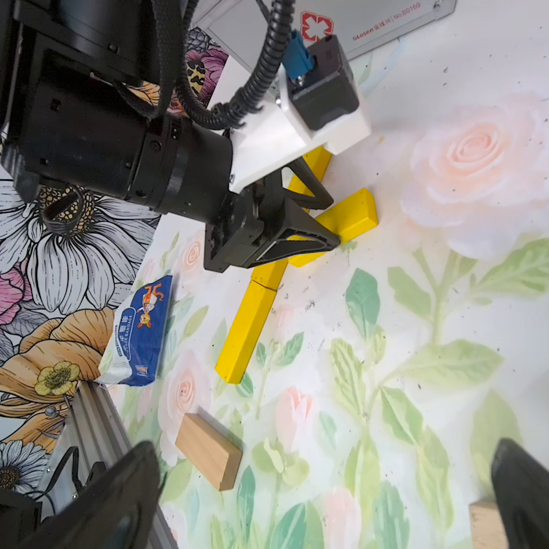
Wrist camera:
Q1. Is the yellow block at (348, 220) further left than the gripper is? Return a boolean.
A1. false

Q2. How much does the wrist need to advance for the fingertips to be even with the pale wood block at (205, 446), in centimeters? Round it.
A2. 15 cm from the fingertips.

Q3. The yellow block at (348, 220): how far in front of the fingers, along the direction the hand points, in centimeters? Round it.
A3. The yellow block at (348, 220): 21 cm.

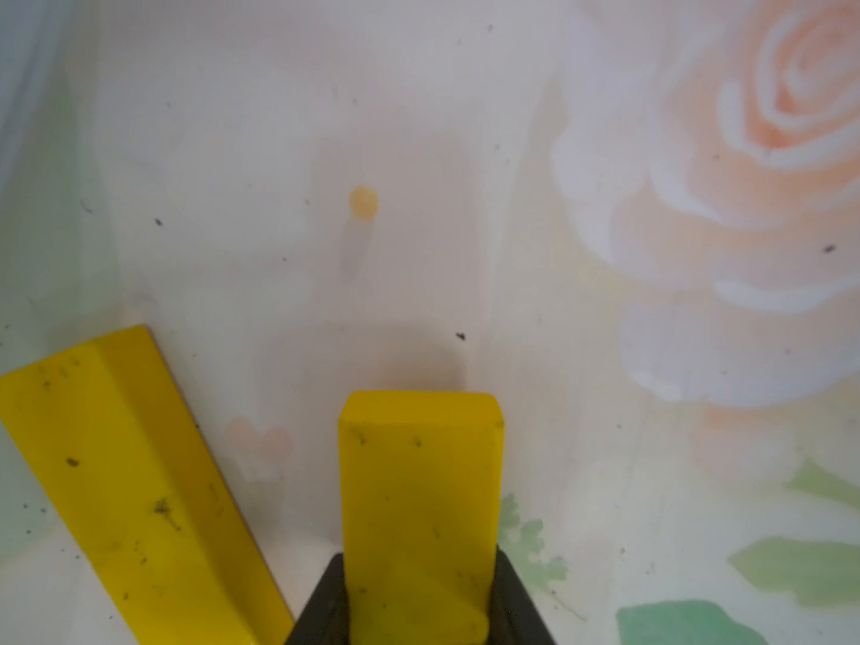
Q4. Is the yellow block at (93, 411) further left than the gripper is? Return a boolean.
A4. true

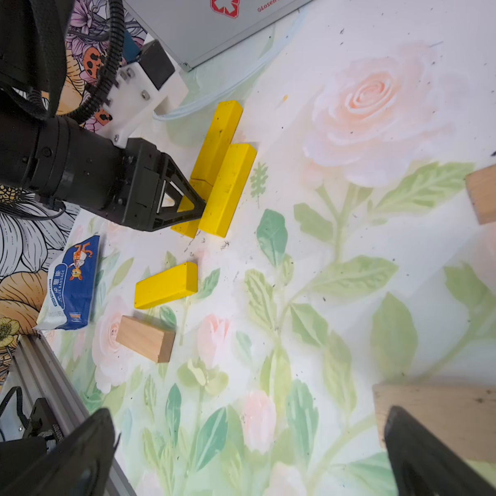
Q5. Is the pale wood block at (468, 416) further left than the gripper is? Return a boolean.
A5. false

